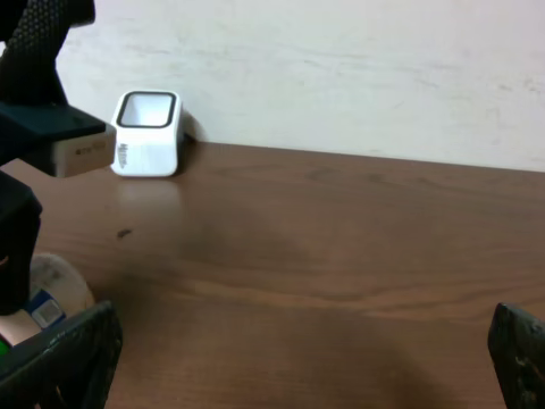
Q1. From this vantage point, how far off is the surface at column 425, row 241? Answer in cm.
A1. 40.6 cm.

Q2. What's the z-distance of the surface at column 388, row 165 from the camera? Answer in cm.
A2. 57.7 cm.

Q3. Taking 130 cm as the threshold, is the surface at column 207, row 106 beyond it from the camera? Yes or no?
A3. No.

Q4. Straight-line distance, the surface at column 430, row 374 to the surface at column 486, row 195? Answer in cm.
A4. 33.1 cm.

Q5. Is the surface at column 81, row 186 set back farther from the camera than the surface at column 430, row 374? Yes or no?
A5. Yes.

